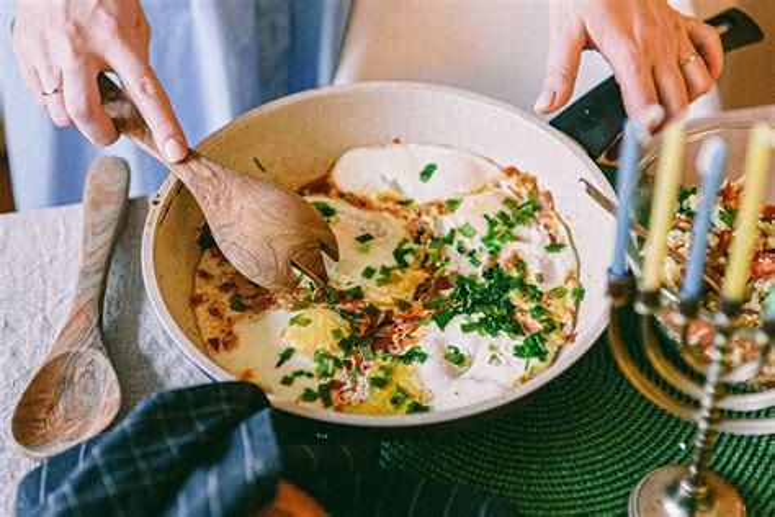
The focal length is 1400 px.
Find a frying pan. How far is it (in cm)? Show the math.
Position in the image: (378, 121)
Edges: (143, 239), (756, 38)
Apparent size = sqrt((756 - 143)^2 + (239 - 38)^2) = 645 px
Physical size: about 44.3 cm
Depth = focal length * physical size / apparent size = 1400 * 44.3 / 645 = 96.2 cm
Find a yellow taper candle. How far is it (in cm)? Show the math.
Position in the image: (748, 215)
Edges: (733, 301), (764, 125)
Apparent size = sqrt((764 - 733)^2 + (301 - 125)^2) = 179 px
Physical size: about 8.1 cm
Depth = focal length * physical size / apparent size = 1400 * 8.1 / 179 = 63.4 cm
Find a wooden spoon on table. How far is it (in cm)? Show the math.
Position in the image: (77, 344)
Edges: (54, 452), (116, 161)
Apparent size = sqrt((116 - 54)^2 + (452 - 161)^2) = 298 px
Physical size: about 17.9 cm
Depth = focal length * physical size / apparent size = 1400 * 17.9 / 298 = 84.1 cm
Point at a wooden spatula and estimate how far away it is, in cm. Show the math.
Position in the image: (241, 208)
Edges: (98, 80), (326, 277)
Apparent size = sqrt((326 - 98)^2 + (277 - 80)^2) = 301 px
Physical size: about 18.7 cm
Depth = focal length * physical size / apparent size = 1400 * 18.7 / 301 = 87.0 cm
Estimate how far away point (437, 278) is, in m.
0.904
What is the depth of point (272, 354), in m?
0.852
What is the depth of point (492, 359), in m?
0.843
